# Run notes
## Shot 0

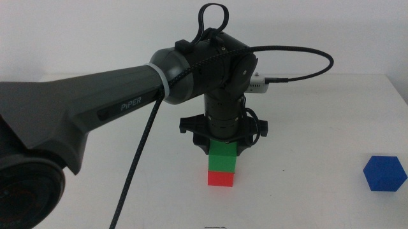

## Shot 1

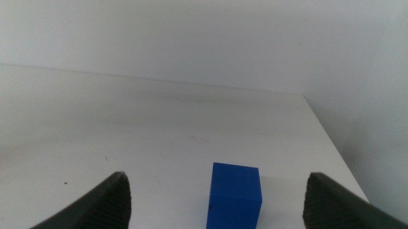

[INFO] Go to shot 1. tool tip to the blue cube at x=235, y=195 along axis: 12.4 cm
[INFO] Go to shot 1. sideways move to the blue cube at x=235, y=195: Right: 2.4 cm
